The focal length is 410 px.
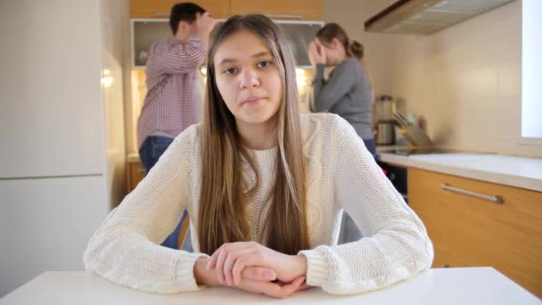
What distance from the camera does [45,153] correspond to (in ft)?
6.34

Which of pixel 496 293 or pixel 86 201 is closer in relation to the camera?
pixel 496 293

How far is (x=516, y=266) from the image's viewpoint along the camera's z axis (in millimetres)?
1271

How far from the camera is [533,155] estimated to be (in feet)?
5.74

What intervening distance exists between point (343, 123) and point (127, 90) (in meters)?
2.03

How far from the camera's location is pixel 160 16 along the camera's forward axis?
2.67m

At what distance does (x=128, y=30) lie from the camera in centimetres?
269

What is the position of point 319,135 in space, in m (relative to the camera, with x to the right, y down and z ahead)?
(0.12, -0.04, 1.03)

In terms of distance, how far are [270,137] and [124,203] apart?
39cm

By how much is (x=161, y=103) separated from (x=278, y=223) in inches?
48.3

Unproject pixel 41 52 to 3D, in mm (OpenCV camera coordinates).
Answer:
(-1067, -466, 1902)

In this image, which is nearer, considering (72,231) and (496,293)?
(496,293)

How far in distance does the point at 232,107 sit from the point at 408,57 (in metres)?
2.34

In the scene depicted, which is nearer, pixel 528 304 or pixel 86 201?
pixel 528 304

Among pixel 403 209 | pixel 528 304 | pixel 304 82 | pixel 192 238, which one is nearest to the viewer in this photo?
pixel 528 304

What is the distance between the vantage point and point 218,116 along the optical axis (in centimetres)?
105

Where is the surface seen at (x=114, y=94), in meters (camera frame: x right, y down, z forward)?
(-0.89, -0.33, 2.32)

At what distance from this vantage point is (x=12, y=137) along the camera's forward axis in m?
1.90

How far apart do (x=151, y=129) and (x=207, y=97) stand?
1.00 m

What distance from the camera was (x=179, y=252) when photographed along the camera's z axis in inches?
28.6

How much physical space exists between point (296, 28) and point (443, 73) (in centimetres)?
103

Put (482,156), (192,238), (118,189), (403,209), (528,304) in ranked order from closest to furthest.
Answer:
(528,304) → (403,209) → (192,238) → (482,156) → (118,189)

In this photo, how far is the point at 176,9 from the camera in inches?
79.8
